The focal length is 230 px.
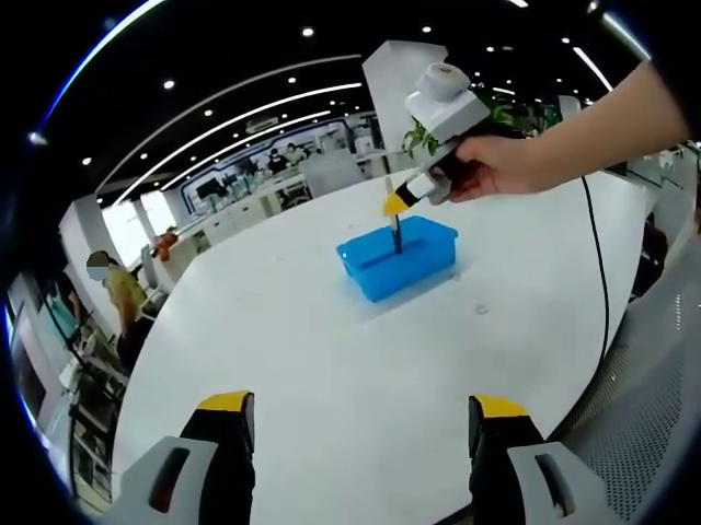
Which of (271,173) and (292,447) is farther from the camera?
(271,173)

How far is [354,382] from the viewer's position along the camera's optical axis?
23.0cm

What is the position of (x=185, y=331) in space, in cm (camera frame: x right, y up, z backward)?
(-40.1, -10.9, -40.0)

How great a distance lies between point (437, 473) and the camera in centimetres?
13.2

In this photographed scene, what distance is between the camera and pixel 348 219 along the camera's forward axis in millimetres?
651

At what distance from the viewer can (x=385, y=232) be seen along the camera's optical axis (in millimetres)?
404

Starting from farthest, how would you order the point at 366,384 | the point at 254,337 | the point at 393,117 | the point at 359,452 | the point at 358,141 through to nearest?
the point at 358,141 > the point at 393,117 > the point at 254,337 > the point at 366,384 > the point at 359,452

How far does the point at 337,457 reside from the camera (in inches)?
6.45

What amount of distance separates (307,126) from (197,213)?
11.150ft

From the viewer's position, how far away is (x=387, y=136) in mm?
3063

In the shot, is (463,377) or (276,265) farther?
(276,265)

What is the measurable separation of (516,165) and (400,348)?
0.742ft

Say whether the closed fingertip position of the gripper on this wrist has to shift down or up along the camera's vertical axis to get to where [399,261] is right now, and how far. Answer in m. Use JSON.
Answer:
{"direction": "up", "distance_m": 0.087}

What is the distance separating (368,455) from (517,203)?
0.632 m

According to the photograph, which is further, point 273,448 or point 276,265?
point 276,265

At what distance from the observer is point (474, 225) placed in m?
0.441

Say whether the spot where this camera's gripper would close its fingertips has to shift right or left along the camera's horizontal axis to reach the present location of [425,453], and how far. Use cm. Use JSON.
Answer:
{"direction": "right", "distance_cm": 4.8}

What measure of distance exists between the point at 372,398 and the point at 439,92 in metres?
0.296

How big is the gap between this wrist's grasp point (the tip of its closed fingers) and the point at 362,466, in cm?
10.6

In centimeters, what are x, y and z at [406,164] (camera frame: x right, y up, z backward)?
(61.5, 169.0, -294.2)

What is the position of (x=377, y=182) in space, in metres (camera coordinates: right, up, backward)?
(0.064, 0.476, -1.012)

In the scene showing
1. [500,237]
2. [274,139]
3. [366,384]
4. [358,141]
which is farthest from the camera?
[274,139]

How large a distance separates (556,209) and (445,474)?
2.064 feet

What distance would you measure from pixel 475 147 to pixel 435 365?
0.722 feet

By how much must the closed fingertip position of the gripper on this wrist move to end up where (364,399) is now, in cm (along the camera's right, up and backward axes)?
(-0.3, -5.8, -9.5)

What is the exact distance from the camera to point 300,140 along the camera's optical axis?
446.7cm

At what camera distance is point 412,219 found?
412mm
